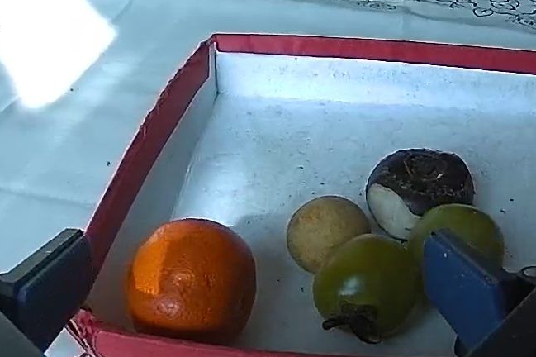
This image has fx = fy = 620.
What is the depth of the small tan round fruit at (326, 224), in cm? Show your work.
Real size ≈ 2.8 cm
Opposite edges: (290, 252), (354, 204)
Size in the image = √((354 - 290)² + (252 - 204)²) = 80 px
Distance from the camera = focal length · real size / size in the image = 620 · 2.8 / 80 = 21.7 cm
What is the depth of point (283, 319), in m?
0.198
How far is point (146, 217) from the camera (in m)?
0.227
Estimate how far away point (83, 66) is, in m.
0.370
